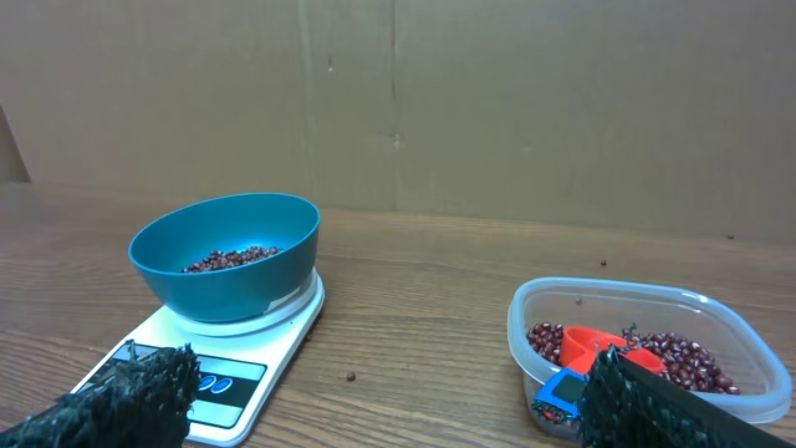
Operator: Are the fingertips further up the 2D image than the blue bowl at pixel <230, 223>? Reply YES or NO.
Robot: NO.
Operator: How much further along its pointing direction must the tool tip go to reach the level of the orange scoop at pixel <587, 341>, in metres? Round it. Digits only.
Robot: 0.17
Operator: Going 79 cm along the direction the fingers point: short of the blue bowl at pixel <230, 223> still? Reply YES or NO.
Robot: NO.
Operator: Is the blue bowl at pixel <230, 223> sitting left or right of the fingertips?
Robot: left
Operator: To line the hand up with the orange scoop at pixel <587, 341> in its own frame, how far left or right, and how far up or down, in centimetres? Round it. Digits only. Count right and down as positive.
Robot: 14, 14
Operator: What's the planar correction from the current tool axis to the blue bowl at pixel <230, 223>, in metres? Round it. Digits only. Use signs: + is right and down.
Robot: -0.18, 0.12
